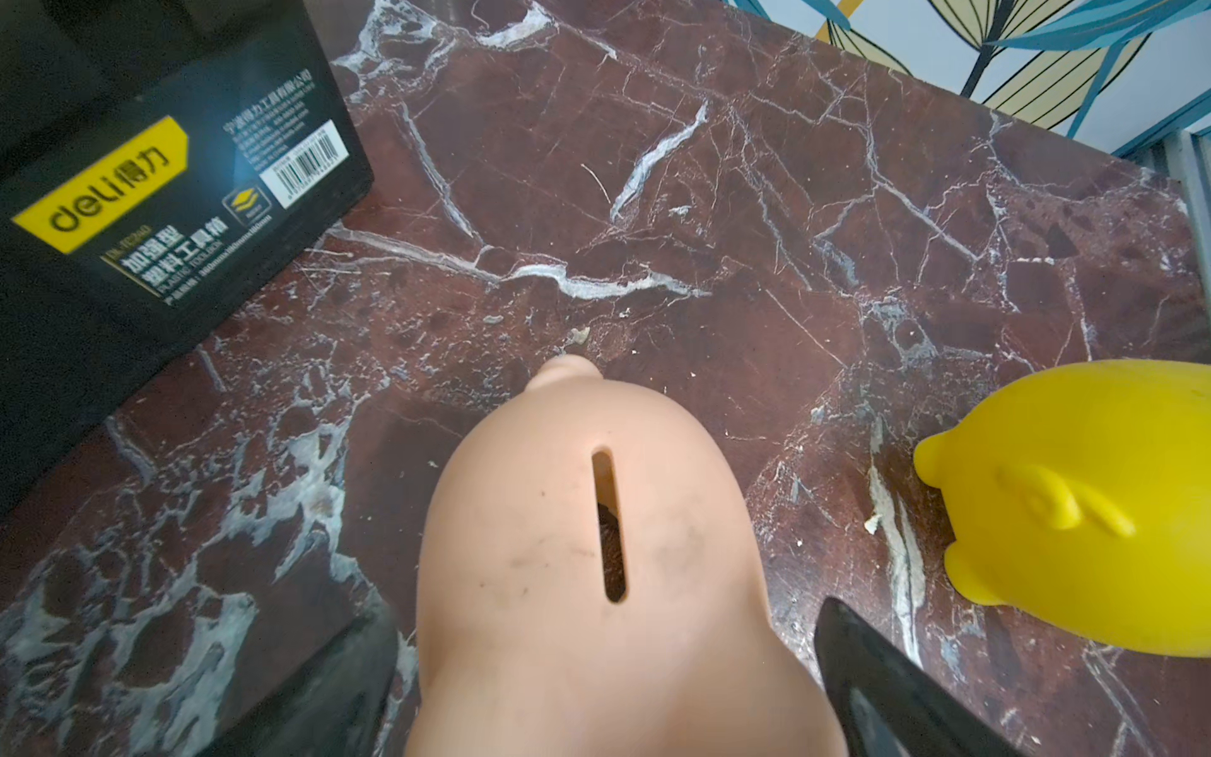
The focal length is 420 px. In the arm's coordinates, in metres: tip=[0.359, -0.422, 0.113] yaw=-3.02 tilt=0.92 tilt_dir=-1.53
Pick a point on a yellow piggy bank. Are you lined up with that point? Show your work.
Yellow piggy bank: at (1070, 474)
Where the gripper would land if lowered straight down: (604, 617)
Offset right in the image ≈ 0.159 m
Offset up in the image ≈ 0.038 m
Image right, in the arm's axes = (cos(yaw), sin(yaw)) = (cos(-3.02), sin(-3.02)) = (-0.993, -0.121)
Image up, in the arm's axes = (-sin(yaw), cos(yaw)) = (0.121, -0.993)
Move = offset right * image right + offset up * image up = 0.159 * (-0.993, -0.121) + 0.038 * (0.121, -0.993) = (-0.153, -0.057) m
Goal = tip + move = (0.359, -0.422) + (-0.153, -0.057) = (0.206, -0.479) m
Distance to move = sqrt((-0.153)^2 + (-0.057)^2) = 0.163 m
Lined up (within 0.02 m)? 0.163 >= 0.02, so no
